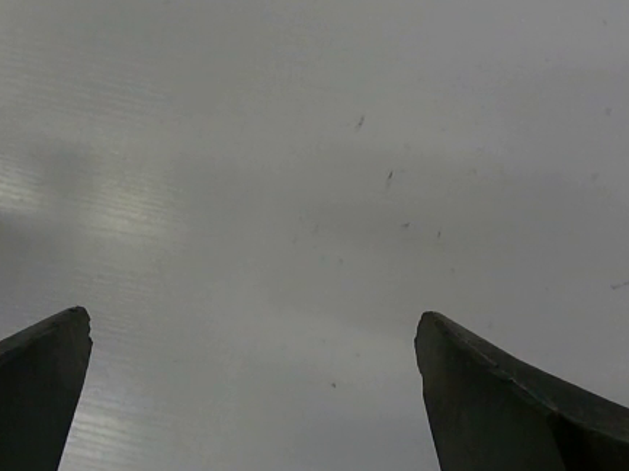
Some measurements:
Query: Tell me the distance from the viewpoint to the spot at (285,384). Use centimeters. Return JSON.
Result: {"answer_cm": 31.8}
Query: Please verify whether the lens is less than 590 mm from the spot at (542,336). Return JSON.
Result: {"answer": true}
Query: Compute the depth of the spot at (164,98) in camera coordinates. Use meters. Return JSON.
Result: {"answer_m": 0.327}
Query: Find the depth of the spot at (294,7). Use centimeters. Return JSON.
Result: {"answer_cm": 33.9}
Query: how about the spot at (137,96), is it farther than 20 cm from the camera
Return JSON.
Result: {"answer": true}
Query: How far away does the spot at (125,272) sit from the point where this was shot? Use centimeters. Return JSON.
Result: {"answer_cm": 31.6}
